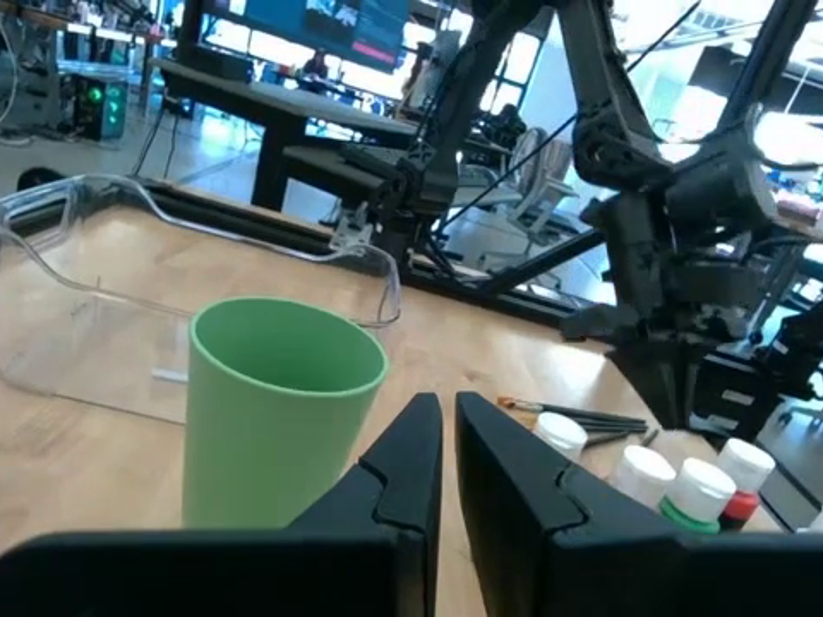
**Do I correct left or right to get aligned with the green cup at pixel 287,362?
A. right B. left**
B.

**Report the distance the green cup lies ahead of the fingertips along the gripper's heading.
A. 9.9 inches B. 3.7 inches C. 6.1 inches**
C.

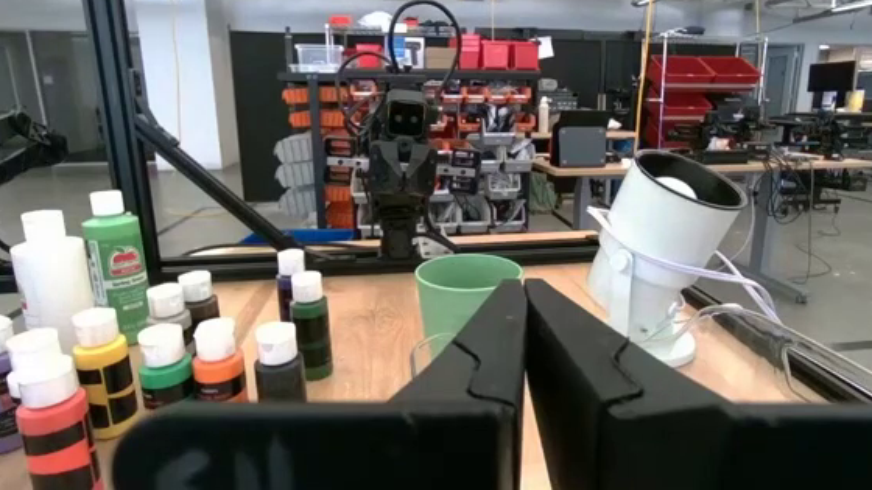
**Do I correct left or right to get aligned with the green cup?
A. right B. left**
B.

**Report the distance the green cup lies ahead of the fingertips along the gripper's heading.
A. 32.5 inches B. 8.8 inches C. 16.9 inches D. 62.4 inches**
B.

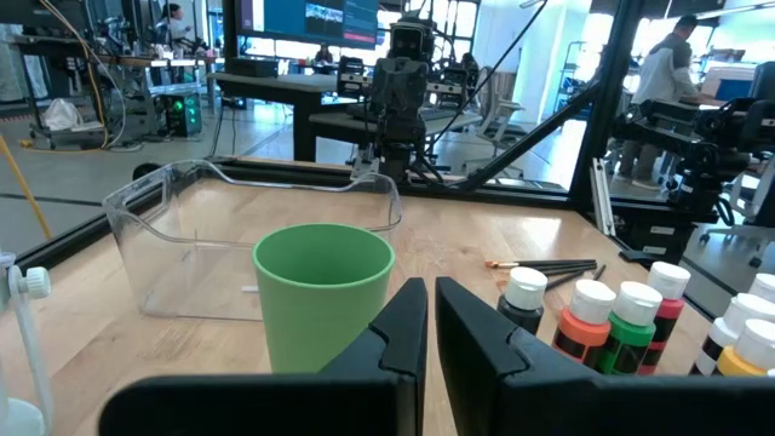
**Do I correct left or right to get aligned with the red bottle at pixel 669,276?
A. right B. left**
A.

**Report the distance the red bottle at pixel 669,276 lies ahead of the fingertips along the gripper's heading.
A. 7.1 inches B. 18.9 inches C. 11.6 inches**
A.

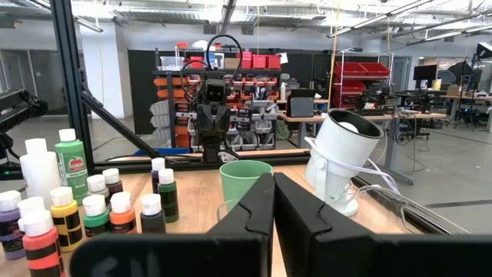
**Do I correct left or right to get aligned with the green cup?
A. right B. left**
B.

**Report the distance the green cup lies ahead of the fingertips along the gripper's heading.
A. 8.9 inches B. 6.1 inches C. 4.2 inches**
A.

